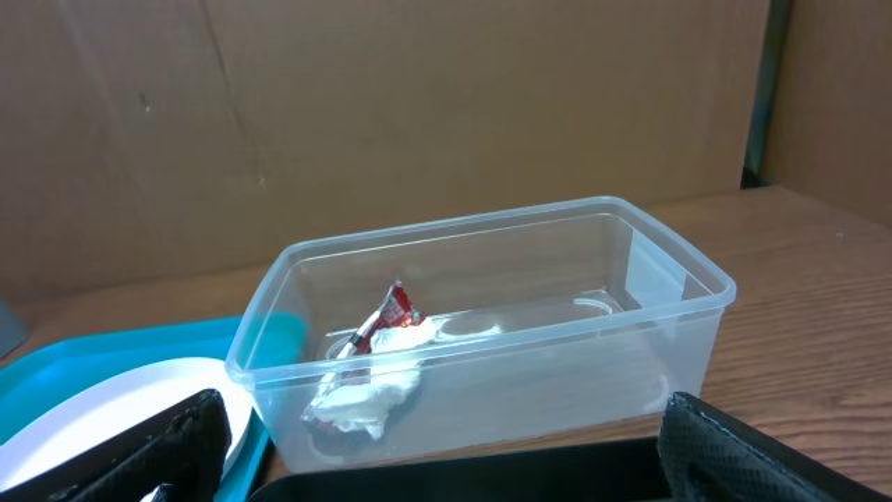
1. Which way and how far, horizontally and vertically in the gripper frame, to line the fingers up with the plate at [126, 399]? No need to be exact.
27 cm left, 20 cm down
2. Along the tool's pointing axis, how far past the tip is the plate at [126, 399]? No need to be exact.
21 cm
